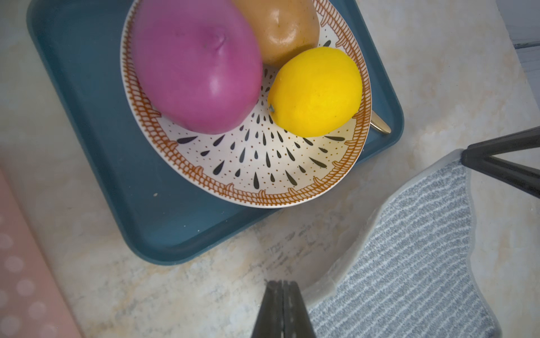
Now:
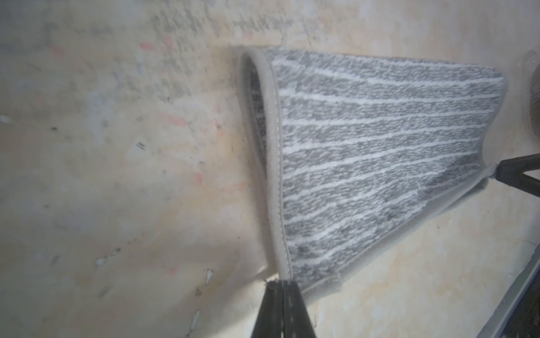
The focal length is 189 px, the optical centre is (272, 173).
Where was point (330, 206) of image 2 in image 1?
out of view
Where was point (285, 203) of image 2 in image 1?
out of view
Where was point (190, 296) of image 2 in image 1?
out of view
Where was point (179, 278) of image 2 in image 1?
out of view
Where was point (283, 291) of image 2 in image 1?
on the gripper
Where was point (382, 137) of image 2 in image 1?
out of view
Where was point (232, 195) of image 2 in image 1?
out of view
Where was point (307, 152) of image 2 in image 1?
out of view
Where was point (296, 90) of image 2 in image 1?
out of view
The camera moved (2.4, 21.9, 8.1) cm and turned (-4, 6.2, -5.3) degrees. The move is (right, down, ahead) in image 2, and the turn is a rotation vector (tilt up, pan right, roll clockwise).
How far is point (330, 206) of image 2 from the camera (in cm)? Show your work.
Match in image 1: out of view, so can't triangulate
Estimated depth ≈ 11.5 cm
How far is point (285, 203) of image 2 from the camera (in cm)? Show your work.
Match in image 1: out of view, so can't triangulate
Estimated depth ≈ 10.6 cm
